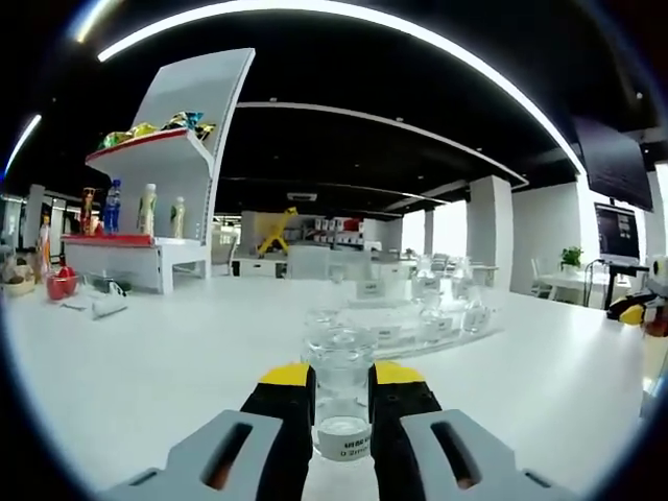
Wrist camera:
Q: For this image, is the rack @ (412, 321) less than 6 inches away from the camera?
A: No
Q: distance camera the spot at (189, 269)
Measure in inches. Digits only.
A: 35.6
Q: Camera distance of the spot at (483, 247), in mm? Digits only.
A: 3805
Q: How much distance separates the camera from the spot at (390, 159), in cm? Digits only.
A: 386.1
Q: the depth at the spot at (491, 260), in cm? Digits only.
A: 360.3
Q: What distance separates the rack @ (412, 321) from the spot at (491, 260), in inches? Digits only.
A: 170.1
